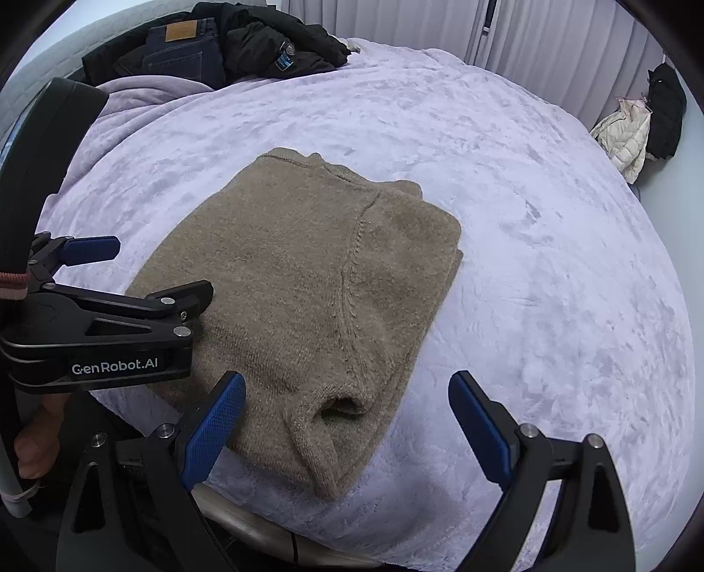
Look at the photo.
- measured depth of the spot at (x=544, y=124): 19.8 inches
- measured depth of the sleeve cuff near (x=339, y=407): 5.1 inches
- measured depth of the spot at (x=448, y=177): 12.1 inches
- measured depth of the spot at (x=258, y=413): 4.9 inches
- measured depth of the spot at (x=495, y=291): 8.3 inches
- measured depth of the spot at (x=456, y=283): 8.4 inches
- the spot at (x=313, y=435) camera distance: 4.6 inches
